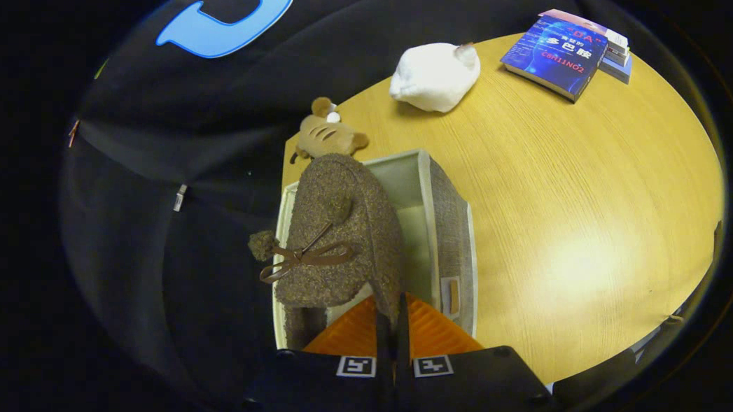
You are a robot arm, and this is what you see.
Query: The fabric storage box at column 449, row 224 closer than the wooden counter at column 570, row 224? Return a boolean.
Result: true
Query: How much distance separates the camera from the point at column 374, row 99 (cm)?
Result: 50.2cm
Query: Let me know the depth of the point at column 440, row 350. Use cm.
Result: 7.3cm
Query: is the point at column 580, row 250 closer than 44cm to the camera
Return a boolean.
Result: true
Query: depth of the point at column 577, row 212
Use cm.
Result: 20.9cm
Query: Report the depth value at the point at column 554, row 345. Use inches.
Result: 6.6in
